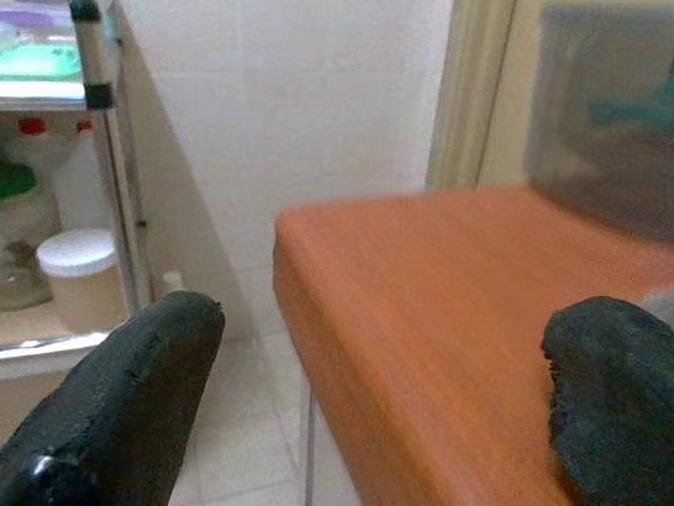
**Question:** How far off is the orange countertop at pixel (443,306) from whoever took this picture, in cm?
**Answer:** 16.6 cm

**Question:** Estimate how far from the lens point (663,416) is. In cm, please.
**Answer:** 6.6 cm

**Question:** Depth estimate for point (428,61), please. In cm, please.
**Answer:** 109.7 cm

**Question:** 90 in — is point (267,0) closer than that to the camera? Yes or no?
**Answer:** yes

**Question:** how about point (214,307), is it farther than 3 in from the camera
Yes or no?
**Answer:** yes

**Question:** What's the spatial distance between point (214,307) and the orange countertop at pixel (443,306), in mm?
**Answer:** 87 mm

